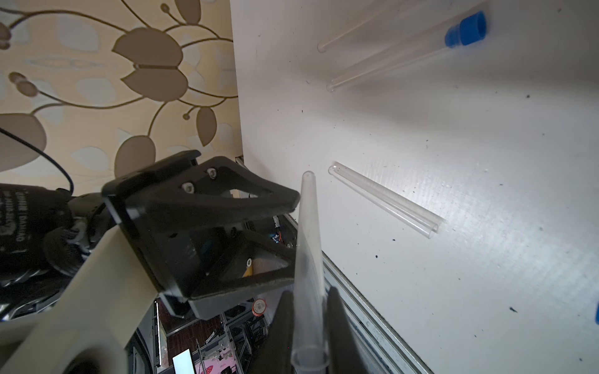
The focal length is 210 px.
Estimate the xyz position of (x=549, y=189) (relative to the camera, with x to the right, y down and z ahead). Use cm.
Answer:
(15.3, 0.4, 13.0)

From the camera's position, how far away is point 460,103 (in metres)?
0.158

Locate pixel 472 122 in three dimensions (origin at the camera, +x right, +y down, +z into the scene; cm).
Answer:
(12.4, -4.2, 15.4)

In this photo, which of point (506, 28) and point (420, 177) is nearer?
point (506, 28)

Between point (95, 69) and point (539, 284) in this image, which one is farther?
point (95, 69)

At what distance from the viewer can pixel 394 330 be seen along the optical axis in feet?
0.879

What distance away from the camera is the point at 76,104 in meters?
0.463

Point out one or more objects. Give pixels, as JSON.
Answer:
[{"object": "slender clear test tube", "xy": [307, 233]}]

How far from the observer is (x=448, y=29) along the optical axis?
0.153m

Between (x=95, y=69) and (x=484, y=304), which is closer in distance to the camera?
(x=484, y=304)

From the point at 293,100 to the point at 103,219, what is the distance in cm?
26.4

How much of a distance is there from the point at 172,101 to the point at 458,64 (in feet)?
2.075

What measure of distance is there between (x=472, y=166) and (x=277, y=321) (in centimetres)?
17.2

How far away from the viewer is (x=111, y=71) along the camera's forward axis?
0.474 meters

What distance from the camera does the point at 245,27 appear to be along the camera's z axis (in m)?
0.416

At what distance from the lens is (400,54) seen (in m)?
0.185

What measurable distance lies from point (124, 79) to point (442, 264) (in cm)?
69.4

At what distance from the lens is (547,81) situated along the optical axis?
12.2 cm
